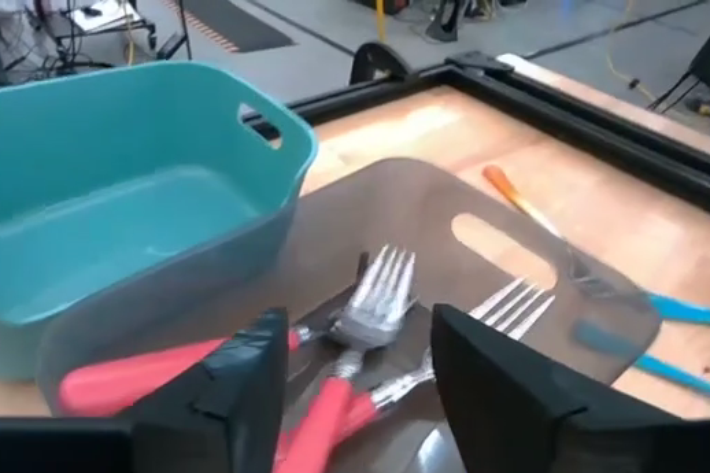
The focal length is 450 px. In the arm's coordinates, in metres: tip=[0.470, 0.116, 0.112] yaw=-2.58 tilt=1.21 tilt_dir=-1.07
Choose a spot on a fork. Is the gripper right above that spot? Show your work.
Fork: at (368, 326)
Going straight down, the gripper lands at: (306, 468)
Error right in the picture ≈ 0.033 m
Error up in the picture ≈ 0.081 m
Picture right, in the arm's axes = (cos(yaw), sin(yaw)) = (cos(-2.58), sin(-2.58)) = (-0.846, -0.533)
Picture up, in the arm's axes = (-sin(yaw), cos(yaw)) = (0.533, -0.846)
Move = error right · picture right + error up · picture up = 0.033 · (-0.846, -0.533) + 0.081 · (0.533, -0.846) = (0.015, -0.086) m
Target = tip + move = (0.470, 0.116) + (0.015, -0.086) = (0.485, 0.030) m
Length of the move = √(0.015² + (-0.086)²) = 0.087 m
Lined up (within 0.02 m)? 0.087 ≥ 0.02, so no
